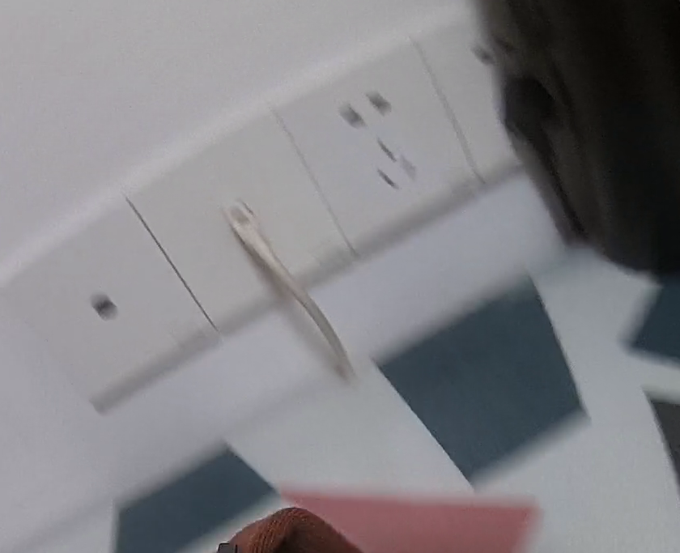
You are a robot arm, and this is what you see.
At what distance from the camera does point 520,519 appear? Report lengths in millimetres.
214
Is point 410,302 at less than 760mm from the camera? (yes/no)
Yes.
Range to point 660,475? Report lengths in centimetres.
20.1
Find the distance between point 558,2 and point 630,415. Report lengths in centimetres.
18.8
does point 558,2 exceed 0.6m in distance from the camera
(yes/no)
No.
